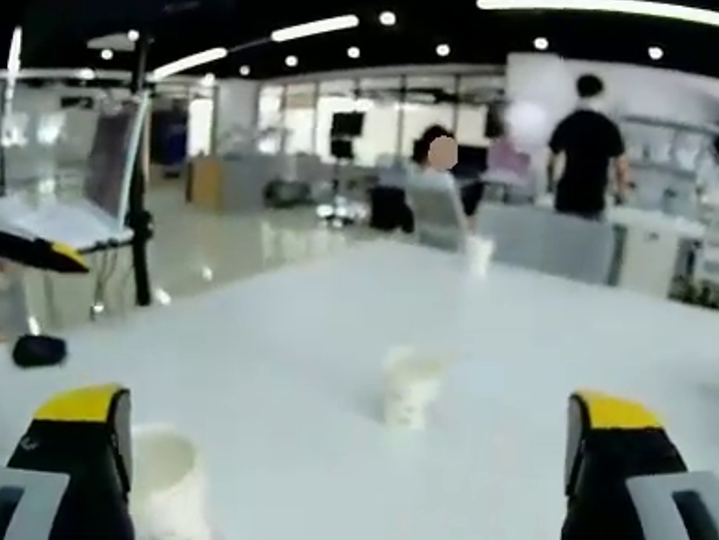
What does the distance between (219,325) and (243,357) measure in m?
0.122

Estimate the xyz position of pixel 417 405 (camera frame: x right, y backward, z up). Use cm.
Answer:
(6.7, -43.5, -15.7)

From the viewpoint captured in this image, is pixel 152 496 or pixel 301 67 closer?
pixel 152 496

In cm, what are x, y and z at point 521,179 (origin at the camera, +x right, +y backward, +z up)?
(145.3, -324.5, 77.6)

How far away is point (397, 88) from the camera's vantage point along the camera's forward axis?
20.684 ft

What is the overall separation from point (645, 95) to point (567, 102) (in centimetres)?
123.7

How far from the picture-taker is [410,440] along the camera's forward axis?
0.440m

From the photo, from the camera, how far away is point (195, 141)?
6.284 metres

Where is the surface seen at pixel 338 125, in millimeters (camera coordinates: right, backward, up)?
(-291, -5274, 2021)

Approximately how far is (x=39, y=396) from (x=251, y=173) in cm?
605.7

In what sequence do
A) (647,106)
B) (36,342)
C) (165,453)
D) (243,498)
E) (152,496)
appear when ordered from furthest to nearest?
(647,106)
(36,342)
(243,498)
(165,453)
(152,496)

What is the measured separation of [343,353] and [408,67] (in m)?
6.647

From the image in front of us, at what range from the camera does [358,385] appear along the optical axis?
0.549 m

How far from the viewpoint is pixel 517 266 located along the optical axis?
3.907 ft

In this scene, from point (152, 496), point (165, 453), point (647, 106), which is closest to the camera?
point (152, 496)

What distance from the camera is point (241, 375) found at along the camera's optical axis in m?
0.538

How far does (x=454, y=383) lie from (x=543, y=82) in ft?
18.941

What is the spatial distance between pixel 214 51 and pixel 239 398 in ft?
21.466

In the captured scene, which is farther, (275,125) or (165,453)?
(275,125)

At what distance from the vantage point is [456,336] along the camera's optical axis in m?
0.717

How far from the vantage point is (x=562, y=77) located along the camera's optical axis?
4.693 m

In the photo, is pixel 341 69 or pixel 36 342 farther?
pixel 341 69

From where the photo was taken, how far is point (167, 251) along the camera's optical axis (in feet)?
12.790
